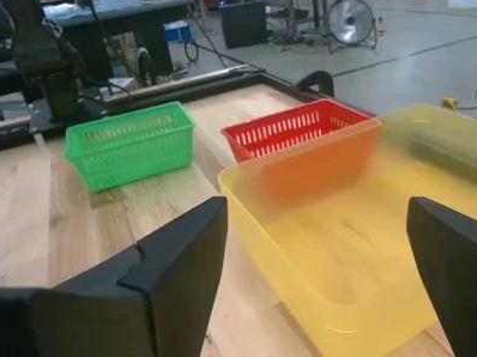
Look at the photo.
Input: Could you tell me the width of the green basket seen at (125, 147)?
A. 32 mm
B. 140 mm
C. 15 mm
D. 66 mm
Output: B. 140 mm
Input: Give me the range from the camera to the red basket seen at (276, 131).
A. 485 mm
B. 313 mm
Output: A. 485 mm
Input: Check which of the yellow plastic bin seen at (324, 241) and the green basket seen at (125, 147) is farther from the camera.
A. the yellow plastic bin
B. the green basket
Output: B. the green basket
